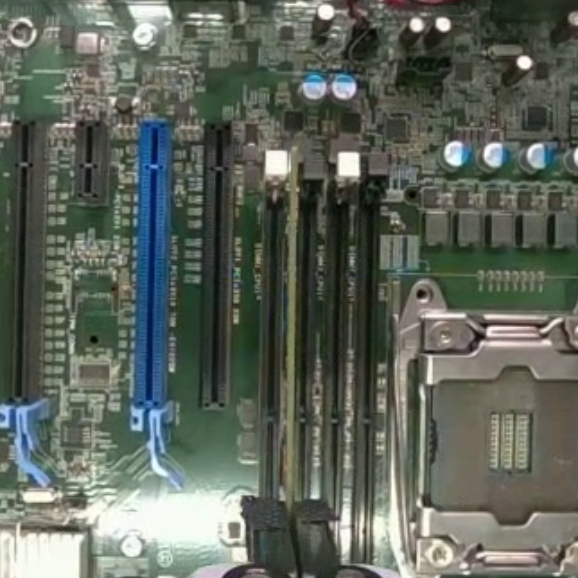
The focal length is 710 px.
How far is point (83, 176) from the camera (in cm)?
22.5
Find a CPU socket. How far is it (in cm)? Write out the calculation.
Pixel: (512, 451)
Opposite edges: (513, 573), (521, 312)
Size in pixels = √((521 − 513)² + (573 − 312)²) = 261 px
Real size ≈ 8.4 cm
Distance from the camera = focal length × real size / size in pixels = 710 × 8.4 / 261 = 22.9 cm
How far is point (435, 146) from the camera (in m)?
0.232
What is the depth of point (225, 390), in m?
0.229
